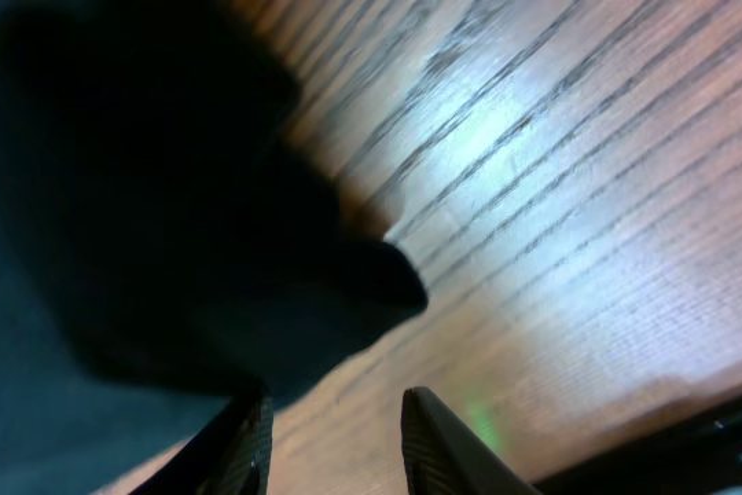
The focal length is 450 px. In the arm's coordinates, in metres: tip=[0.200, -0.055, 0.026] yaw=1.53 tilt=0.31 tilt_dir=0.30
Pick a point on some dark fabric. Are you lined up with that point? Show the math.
Dark fabric: at (139, 275)
Spot straight below the gripper: (322, 299)
Error right in the picture ≈ -0.044 m
Error up in the picture ≈ 0.013 m
Picture right, in the arm's axes = (cos(yaw), sin(yaw)) = (cos(1.53), sin(1.53)) = (0.041, 0.999)
Picture up, in the arm's axes = (-sin(yaw), cos(yaw)) = (-0.999, 0.041)
Move = error right × picture right + error up × picture up = -0.044 × (0.041, 0.999) + 0.013 × (-0.999, 0.041) = (-0.015, -0.043) m
Target = tip + move = (0.200, -0.055) + (-0.015, -0.043) = (0.185, -0.098) m
Distance to move = √((-0.015)² + (-0.043)²) = 0.046 m
Lined up (within 0.02 m)? 0.046 ≥ 0.02, so no
